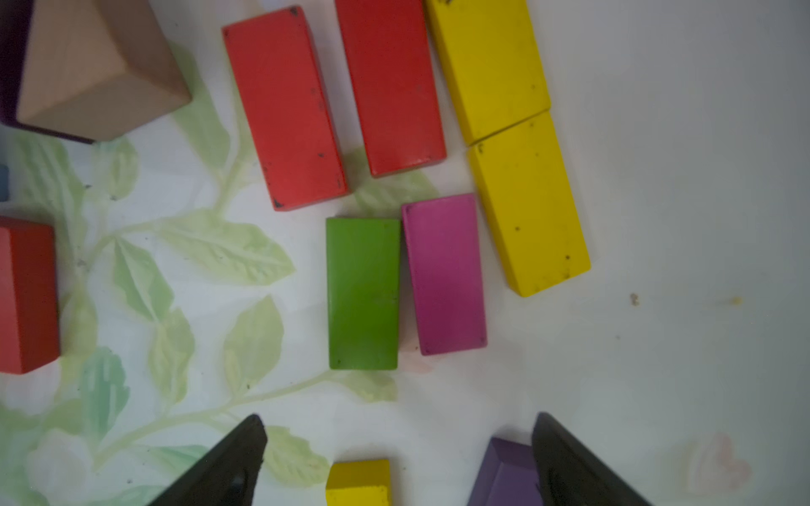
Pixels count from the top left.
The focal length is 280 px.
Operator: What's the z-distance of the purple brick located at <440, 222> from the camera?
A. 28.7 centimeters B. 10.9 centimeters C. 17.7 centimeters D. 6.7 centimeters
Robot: B.
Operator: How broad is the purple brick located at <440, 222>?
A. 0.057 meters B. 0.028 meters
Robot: B.
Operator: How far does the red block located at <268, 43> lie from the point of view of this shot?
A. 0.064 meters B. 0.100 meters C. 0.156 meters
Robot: B.
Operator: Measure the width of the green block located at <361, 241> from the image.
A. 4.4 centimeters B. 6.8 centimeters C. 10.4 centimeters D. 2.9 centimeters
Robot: D.
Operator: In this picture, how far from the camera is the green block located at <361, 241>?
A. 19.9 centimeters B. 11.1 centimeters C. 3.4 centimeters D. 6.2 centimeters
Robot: B.
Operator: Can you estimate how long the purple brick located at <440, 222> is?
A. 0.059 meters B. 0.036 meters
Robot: A.
